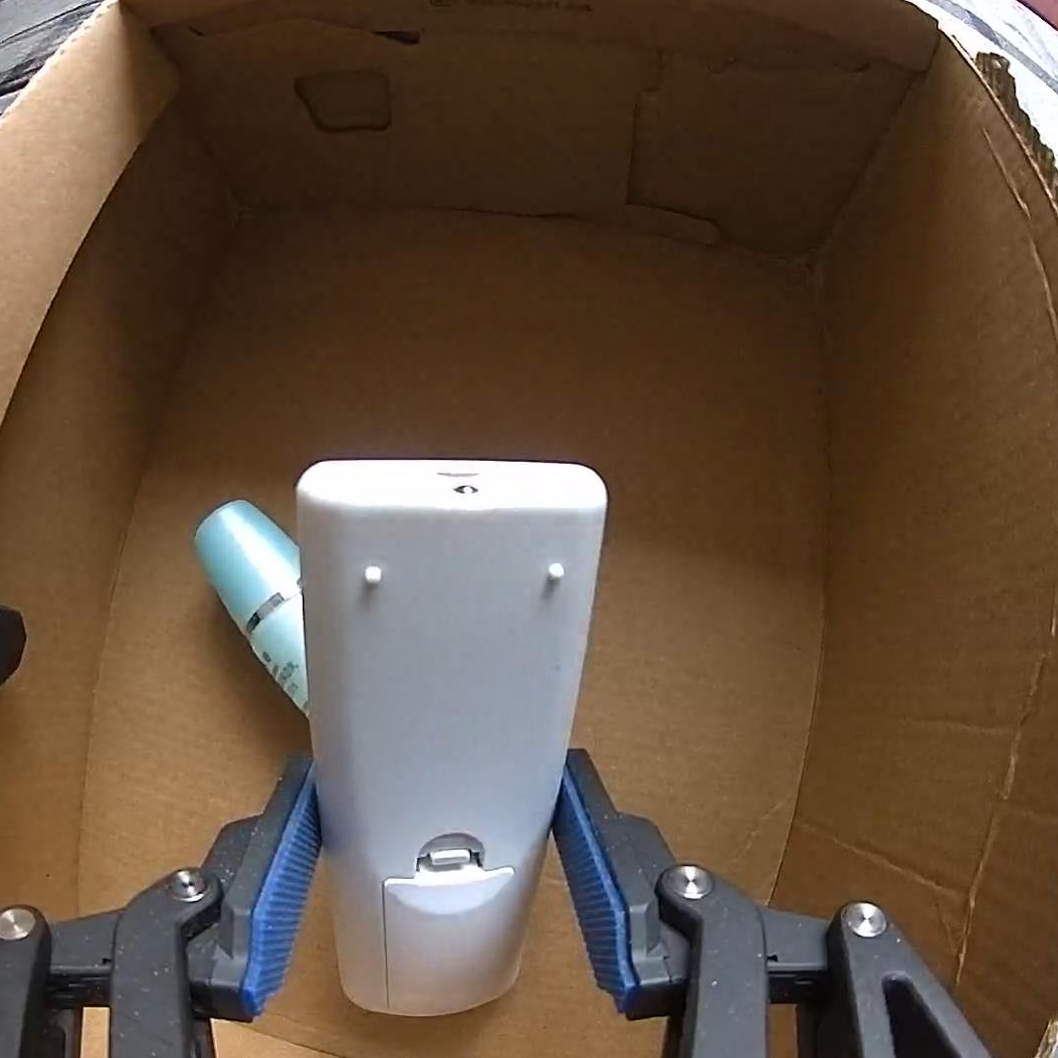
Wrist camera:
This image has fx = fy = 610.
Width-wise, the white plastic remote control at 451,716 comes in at 4.3 centimetres.
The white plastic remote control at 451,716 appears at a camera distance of 9.2 centimetres.
